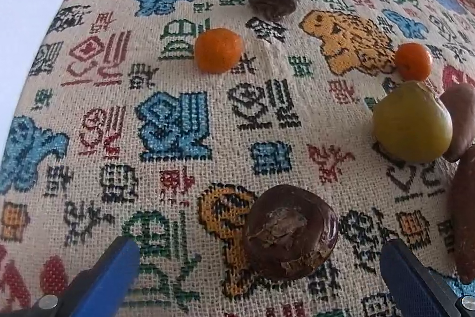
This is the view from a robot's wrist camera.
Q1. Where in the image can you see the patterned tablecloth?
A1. (x=175, y=137)

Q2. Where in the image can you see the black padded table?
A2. I don't see any black padded table in this image.

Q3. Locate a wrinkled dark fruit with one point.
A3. (x=291, y=231)

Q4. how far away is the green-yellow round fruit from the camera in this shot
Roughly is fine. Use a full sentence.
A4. Judging by eye, the green-yellow round fruit is 0.14 meters from the camera.

